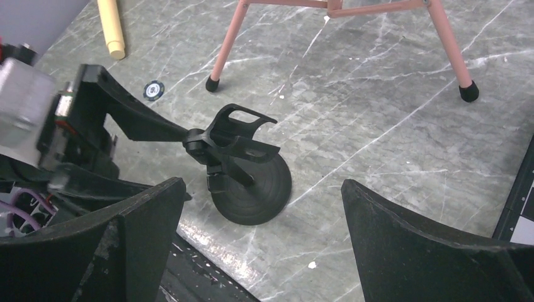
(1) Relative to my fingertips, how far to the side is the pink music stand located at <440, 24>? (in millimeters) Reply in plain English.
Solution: For the fingers to line up with the pink music stand located at <440, 24>, the hand should shift 192 mm right.
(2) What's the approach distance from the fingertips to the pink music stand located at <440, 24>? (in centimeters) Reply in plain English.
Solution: The axial distance from the jaws to the pink music stand located at <440, 24> is 21.9 cm.
